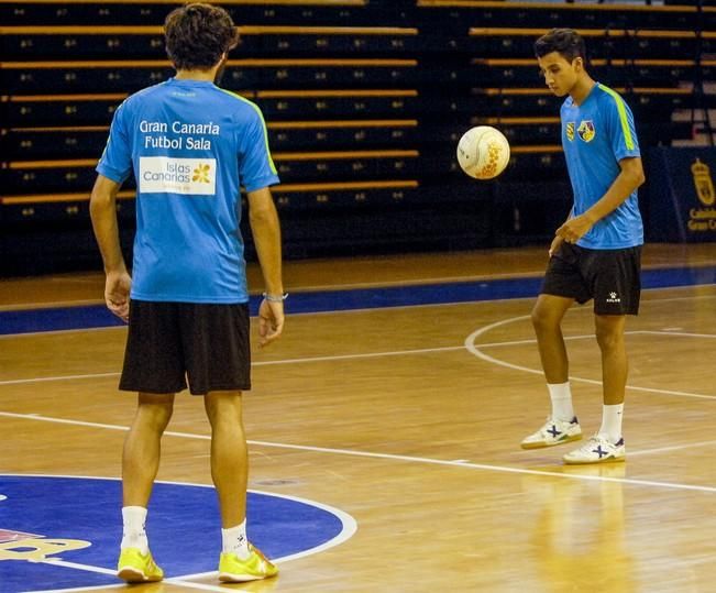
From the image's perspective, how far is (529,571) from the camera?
10178 mm

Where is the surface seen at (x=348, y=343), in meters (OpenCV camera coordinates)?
(-0.08, 0.36, 23.10)

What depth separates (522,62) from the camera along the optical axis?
40.7 metres

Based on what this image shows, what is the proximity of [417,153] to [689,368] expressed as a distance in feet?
63.1

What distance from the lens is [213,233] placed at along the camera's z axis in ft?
33.2

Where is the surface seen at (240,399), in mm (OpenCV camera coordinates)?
(-400, 351, 10320)

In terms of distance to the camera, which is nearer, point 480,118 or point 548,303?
point 548,303

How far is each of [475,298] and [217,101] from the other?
19188mm

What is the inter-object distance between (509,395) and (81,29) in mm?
17823

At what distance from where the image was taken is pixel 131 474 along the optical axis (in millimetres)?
10165

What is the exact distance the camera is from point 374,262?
36.6 meters

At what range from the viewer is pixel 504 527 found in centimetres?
1153

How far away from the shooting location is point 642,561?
10.4 meters

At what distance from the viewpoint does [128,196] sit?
3508 cm

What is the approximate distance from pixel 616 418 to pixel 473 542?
332cm

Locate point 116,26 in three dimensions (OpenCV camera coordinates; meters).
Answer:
(-2.84, -3.16, 35.65)

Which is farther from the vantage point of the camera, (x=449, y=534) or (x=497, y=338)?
(x=497, y=338)

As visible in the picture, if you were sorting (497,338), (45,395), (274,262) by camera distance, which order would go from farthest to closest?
(497,338)
(45,395)
(274,262)

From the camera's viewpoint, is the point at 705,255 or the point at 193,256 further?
the point at 705,255

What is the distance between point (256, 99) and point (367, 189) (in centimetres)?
203

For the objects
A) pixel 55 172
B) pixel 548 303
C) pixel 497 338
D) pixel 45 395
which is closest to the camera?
pixel 548 303

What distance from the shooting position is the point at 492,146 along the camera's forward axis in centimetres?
1654

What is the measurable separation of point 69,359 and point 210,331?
39.0 feet
